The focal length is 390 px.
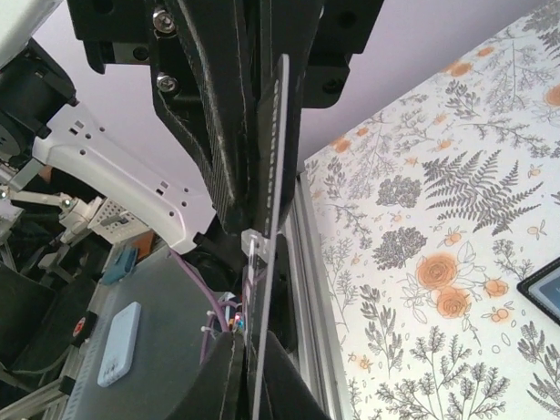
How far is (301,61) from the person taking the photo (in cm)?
8.4

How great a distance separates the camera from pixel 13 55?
305 millimetres

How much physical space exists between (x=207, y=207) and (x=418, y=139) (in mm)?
314

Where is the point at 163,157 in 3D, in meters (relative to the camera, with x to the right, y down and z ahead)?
(-0.227, -0.103, 0.743)

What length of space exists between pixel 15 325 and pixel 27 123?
2.09 meters

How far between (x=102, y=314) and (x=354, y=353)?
2.065 feet

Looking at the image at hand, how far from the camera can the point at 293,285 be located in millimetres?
525

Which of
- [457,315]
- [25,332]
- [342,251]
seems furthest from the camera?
[25,332]

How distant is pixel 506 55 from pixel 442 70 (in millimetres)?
92

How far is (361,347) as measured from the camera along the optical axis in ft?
1.32

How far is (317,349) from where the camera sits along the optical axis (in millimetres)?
435

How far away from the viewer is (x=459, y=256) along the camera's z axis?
0.41m

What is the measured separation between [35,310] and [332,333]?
219.5 cm

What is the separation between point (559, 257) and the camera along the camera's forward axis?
34.6cm

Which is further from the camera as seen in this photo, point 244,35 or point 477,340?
point 477,340

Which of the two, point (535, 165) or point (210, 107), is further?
point (535, 165)

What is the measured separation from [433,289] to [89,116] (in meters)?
0.39

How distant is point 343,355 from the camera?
41.0 centimetres

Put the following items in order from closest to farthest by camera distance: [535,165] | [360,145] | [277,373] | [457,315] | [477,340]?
[277,373] → [477,340] → [457,315] → [535,165] → [360,145]

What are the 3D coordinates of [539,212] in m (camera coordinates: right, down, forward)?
(0.241, 0.003, 0.385)

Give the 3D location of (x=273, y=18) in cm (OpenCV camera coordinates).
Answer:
(-0.2, -4.0, 8.3)

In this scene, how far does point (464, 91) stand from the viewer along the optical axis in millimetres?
568

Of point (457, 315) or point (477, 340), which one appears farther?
point (457, 315)
